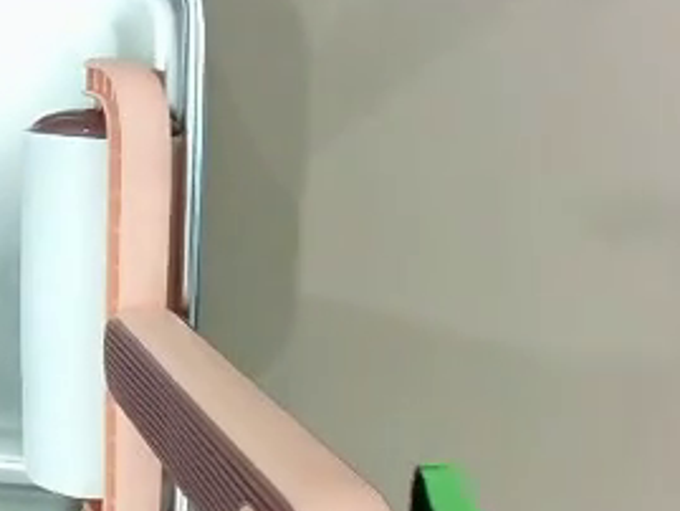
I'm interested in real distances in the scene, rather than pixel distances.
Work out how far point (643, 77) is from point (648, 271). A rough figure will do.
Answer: 6 centimetres
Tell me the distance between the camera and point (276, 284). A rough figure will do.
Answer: 28 centimetres
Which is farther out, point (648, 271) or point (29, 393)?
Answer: point (648, 271)
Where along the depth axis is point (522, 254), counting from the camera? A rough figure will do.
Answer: 28 centimetres
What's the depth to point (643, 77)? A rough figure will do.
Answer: 27 centimetres
